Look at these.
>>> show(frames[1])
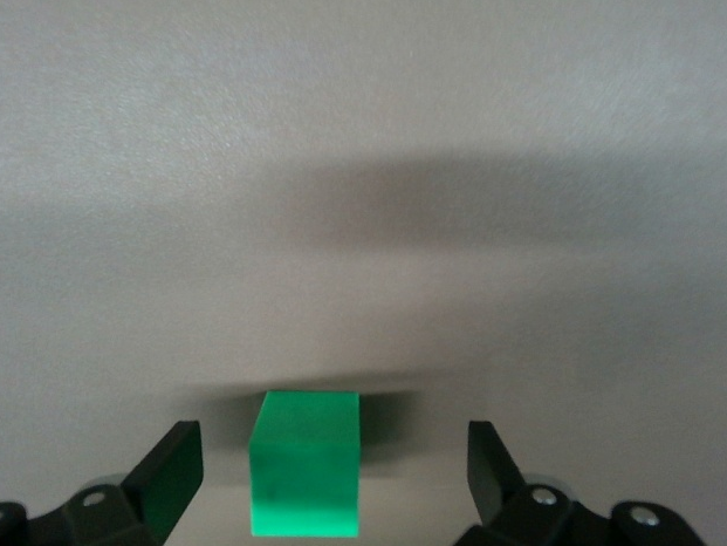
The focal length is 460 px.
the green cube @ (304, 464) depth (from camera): 131 millimetres
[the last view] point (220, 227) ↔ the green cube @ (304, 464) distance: 77 millimetres
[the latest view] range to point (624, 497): 165 millimetres
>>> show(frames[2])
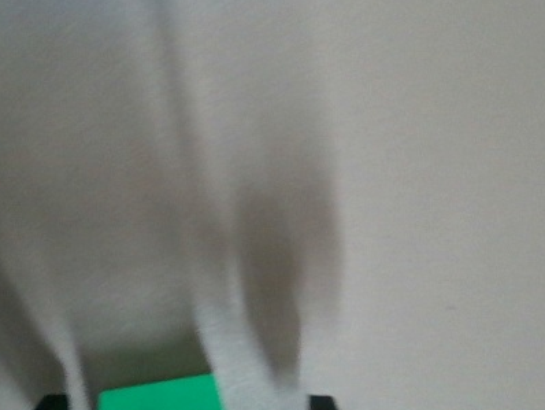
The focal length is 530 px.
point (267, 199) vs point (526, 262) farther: Point (526, 262)
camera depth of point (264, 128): 143 millimetres
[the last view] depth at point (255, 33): 138 millimetres
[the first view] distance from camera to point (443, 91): 136 millimetres
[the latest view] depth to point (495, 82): 157 millimetres
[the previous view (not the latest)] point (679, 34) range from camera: 133 millimetres
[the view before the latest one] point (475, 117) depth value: 137 millimetres
